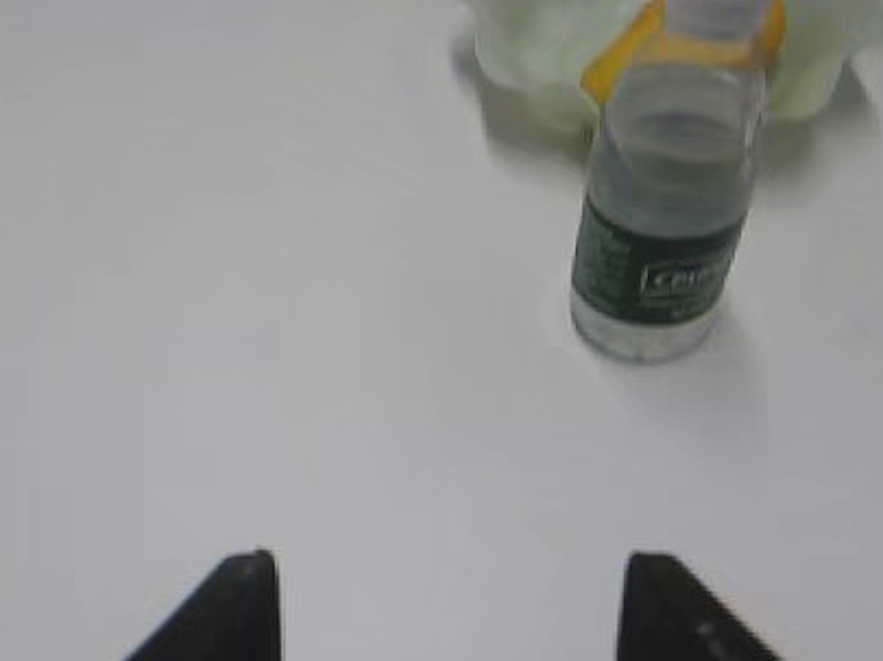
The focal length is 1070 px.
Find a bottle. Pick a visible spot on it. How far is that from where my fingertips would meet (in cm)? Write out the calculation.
Where the fingertips would meet: pixel (447, 659), depth ≈ 12.0 cm
Bottle: pixel (668, 197), depth ≈ 37.0 cm
Forward = object depth − fingertip depth = 37.0 − 12.0 = 25.0 cm
Right of the fingertips ≈ 8.2 cm
Down from the fingertips ≈ -8.5 cm
Straight-line distance = √(forward² + right² + down²) = √(25.0² + 8.2² + (-8.5)²) = 27.6 cm
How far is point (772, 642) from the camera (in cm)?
36.5
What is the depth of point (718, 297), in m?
0.426
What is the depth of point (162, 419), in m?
0.423
